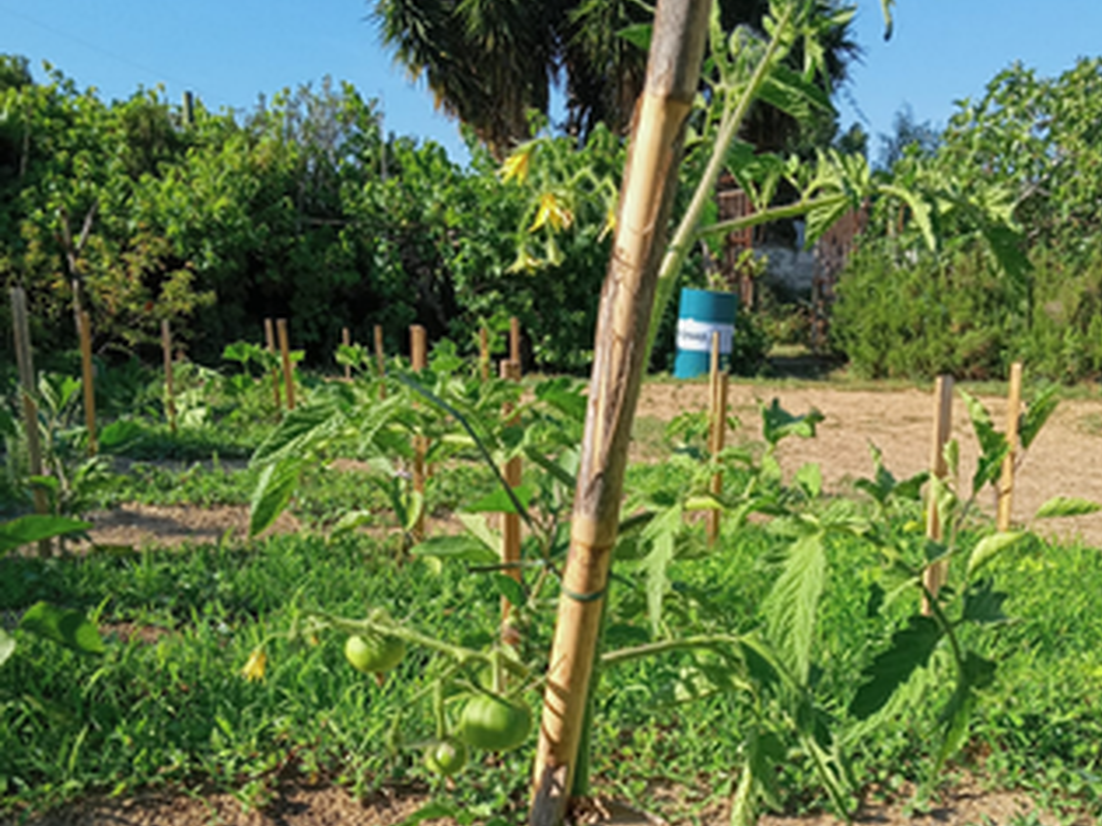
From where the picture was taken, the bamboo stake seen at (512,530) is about 3.56 meters away.
